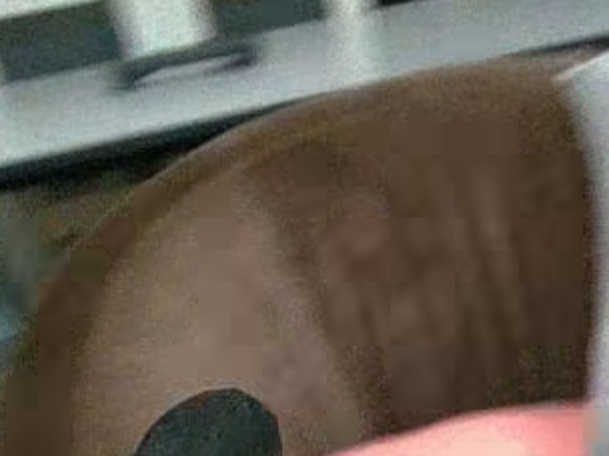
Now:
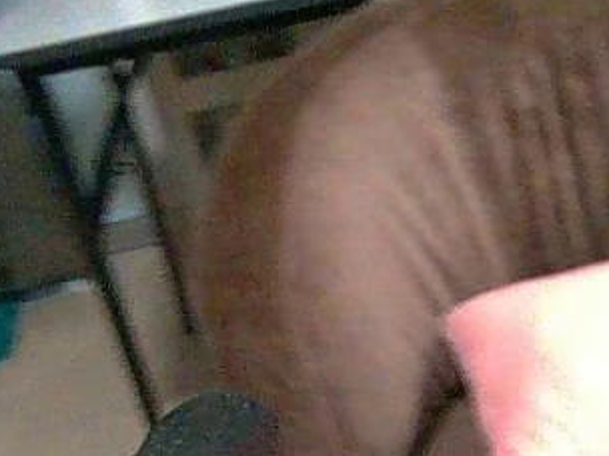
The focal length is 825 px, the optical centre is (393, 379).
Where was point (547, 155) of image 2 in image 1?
[389, 304]
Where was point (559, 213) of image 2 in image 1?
[411, 358]
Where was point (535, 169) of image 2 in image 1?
[376, 319]
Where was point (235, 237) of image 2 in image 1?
[31, 417]
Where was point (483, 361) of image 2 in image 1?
out of view
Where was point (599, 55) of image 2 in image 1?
[442, 195]
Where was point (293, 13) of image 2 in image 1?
[127, 154]
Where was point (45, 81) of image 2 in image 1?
out of view
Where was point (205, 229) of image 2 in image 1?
out of view
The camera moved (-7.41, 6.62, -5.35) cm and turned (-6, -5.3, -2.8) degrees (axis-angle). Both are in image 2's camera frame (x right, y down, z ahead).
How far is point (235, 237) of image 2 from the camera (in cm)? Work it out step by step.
Same point in image 1: (31, 417)
Lens distortion: small
Corrected for the turn = (31, 417) rotated by (6, 5.3, 2.8) degrees = (119, 315)
Parallax in x = 119 − 235 = -116 px
Pixels from centre = 119 − 393 = -274 px
Depth = (focal length × move right − pixels from centre × move ahead) / parallax = (825 × (-7.41) − (-274) × (-5.35)) / (-116) = (-6113.25 − 1465.9) / (-116) = -7579.15 / (-116) = 65.3 cm
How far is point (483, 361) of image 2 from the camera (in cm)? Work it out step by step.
Same point in image 1: out of view, so can't triangulate
Depth ≈ 66.0 cm
